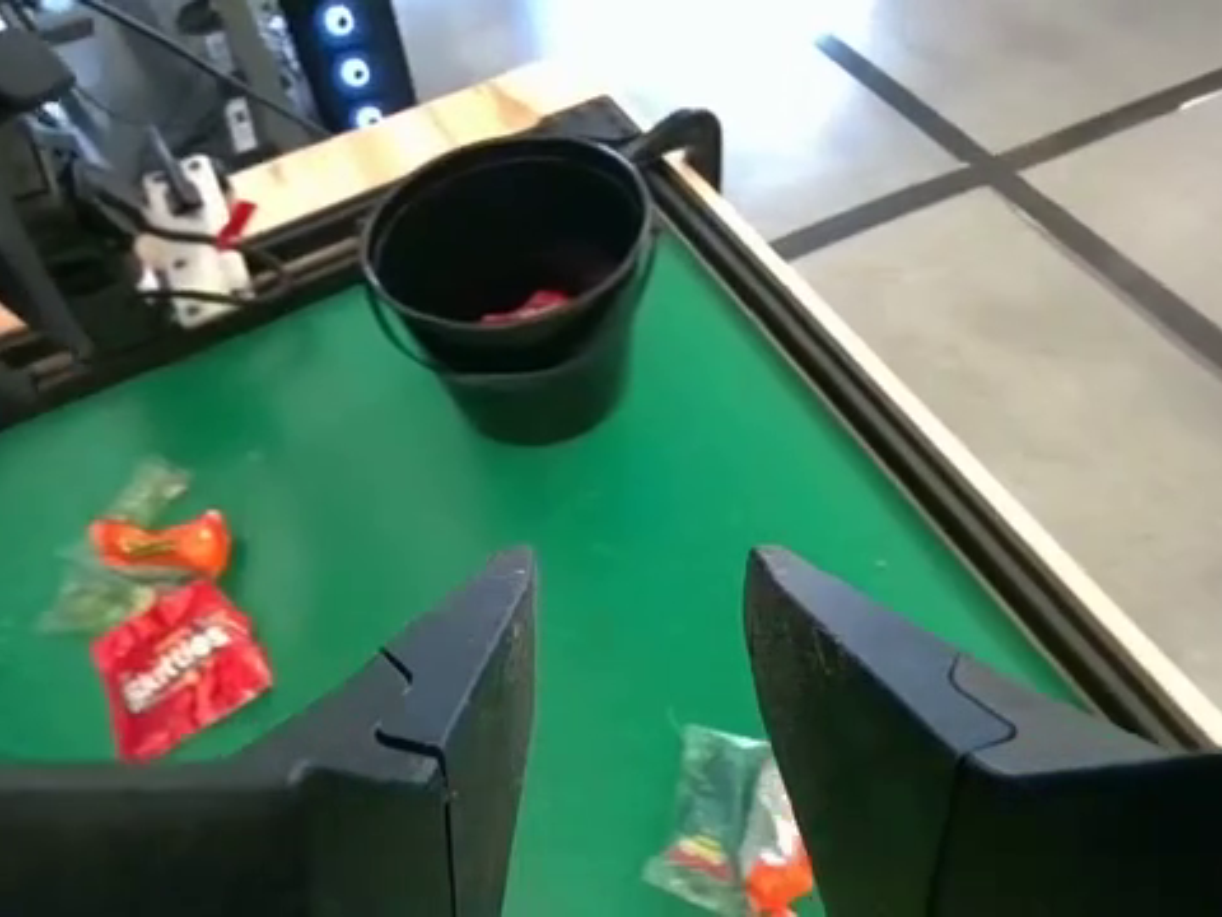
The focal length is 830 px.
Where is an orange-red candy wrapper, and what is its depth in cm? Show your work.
Position in the image: (184, 666)
Edges: (111, 705), (249, 623)
Apparent span = √((249 − 111)² + (705 − 623)²) = 161 px
Physical span ≈ 7.6 cm
Depth = focal length × physical span / apparent span = 830 × 7.6 / 161 = 39.2 cm
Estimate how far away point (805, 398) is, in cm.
47.7
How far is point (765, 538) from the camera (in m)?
0.426
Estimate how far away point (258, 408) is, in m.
0.520
